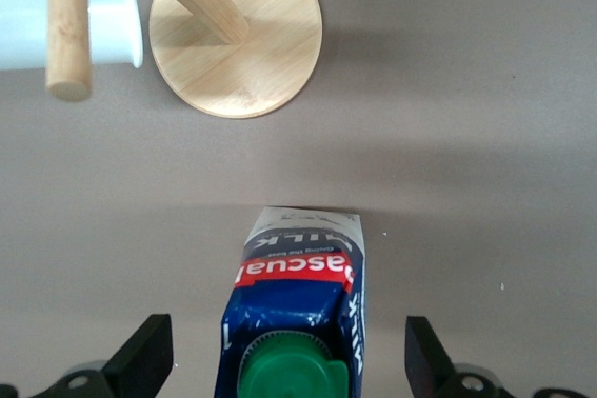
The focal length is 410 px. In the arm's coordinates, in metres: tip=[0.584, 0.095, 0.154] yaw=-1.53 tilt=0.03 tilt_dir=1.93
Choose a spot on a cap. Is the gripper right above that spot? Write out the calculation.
Cap: pixel (290, 391)
Spot straight below the gripper: (288, 340)
Gap right in the image ≈ 0.004 m
Gap up in the image ≈ 0.003 m
Image right, in the arm's axes = (cos(yaw), sin(yaw)) = (cos(-1.53), sin(-1.53)) = (0.041, -0.999)
Image up, in the arm's axes = (-sin(yaw), cos(yaw)) = (0.999, 0.041)
Move = gap right * image right + gap up * image up = 0.004 * (0.041, -0.999) + 0.003 * (0.999, 0.041) = (0.003, -0.004) m
New position = tip + move = (0.584, 0.095) + (0.003, -0.004) = (0.587, 0.091) m
Distance to move = sqrt(0.003^2 + (-0.004)^2) = 0.005 m
Lined up (within 0.02 m)? 0.005 < 0.02, so yes
